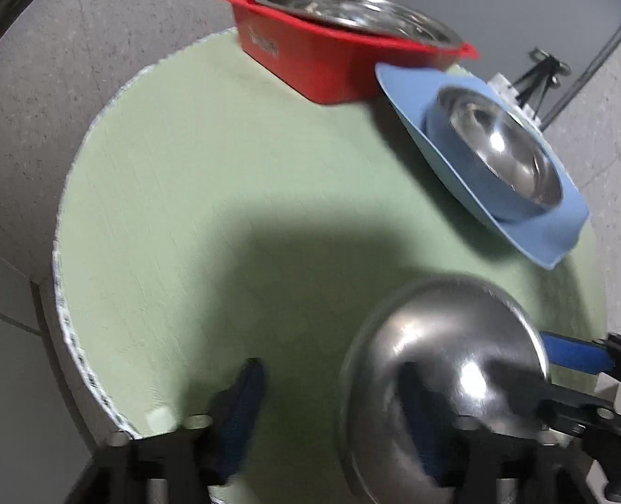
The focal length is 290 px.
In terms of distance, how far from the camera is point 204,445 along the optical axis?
65 mm

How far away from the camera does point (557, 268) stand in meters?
0.219

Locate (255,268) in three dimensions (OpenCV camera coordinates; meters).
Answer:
(-0.030, 0.009, 0.157)

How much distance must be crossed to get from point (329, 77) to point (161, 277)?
0.608ft

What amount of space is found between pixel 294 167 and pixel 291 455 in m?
0.176

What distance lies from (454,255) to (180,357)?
18.4cm

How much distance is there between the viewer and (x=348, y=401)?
114 mm

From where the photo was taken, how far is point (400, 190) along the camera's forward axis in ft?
0.682

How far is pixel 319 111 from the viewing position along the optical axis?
23.9 cm

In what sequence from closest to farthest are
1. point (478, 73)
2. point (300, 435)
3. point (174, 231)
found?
point (300, 435), point (174, 231), point (478, 73)

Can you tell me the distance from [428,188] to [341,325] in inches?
5.32

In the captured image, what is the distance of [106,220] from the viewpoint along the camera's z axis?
0.154m

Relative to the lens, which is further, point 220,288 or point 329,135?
point 329,135

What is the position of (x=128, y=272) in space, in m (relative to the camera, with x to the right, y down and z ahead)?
(-0.102, 0.008, 0.142)

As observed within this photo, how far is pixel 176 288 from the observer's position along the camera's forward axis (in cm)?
14.3

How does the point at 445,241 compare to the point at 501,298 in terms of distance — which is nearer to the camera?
the point at 501,298

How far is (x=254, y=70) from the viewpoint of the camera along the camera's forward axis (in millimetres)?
261

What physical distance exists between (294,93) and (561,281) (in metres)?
0.314

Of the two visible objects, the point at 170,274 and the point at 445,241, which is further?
the point at 445,241

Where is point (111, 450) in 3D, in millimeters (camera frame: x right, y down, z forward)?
(-61, 55, 57)

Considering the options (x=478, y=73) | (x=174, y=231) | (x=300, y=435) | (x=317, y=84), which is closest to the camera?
(x=300, y=435)

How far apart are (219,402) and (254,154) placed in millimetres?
167

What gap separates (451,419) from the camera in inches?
2.79
